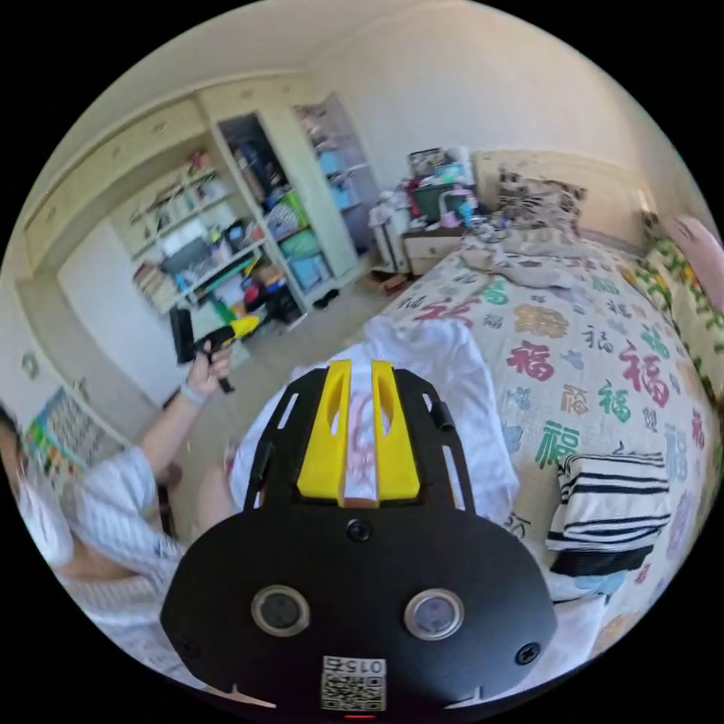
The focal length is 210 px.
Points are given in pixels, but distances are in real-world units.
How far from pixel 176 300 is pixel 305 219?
1428mm

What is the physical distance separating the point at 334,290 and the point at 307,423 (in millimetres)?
2350

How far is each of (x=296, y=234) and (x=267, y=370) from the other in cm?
138.0

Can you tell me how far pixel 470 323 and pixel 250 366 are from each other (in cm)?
185.7

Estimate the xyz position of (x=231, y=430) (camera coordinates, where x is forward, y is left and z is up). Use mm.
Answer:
(1313, 918, -440)

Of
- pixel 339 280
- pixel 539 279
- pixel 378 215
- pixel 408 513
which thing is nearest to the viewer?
pixel 408 513

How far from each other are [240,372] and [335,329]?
3.265 feet

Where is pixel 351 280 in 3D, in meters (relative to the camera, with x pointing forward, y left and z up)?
(2.355, 0.106, 1.027)

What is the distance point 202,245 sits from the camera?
1498 mm

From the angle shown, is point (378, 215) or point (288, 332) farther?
point (288, 332)

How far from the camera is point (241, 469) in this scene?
0.472 meters

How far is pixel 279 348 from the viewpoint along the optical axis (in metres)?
1.873

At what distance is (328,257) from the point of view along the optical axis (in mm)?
2083

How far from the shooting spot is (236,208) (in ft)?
5.018

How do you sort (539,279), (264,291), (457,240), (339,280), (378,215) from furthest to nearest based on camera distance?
(339,280) > (264,291) > (378,215) > (457,240) > (539,279)

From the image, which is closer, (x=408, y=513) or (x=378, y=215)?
(x=408, y=513)

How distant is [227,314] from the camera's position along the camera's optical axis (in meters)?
1.765

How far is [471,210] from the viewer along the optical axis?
3.836ft

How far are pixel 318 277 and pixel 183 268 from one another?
1.428 m

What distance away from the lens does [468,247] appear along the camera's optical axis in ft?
3.335

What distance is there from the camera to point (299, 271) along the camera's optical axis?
2052 millimetres

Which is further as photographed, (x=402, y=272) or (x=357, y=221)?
(x=357, y=221)

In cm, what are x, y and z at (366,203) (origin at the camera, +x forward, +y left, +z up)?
(207.9, -7.2, 197.0)
